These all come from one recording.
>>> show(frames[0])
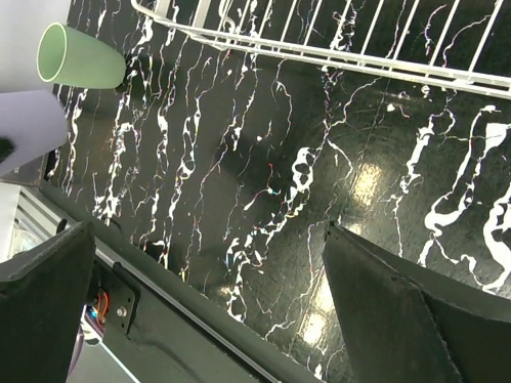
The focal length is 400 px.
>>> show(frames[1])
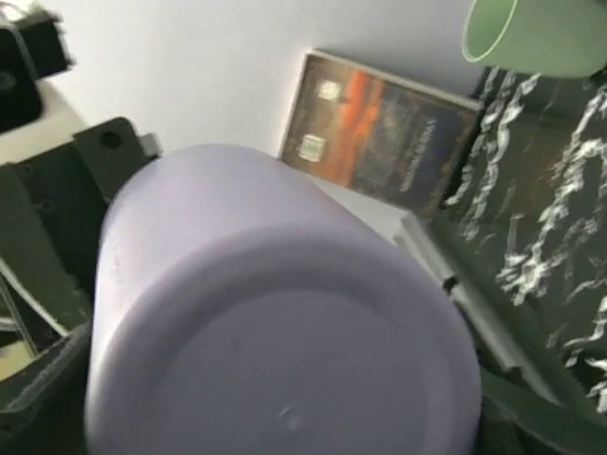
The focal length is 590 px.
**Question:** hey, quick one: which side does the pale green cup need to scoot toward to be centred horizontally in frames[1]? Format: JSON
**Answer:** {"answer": "left"}

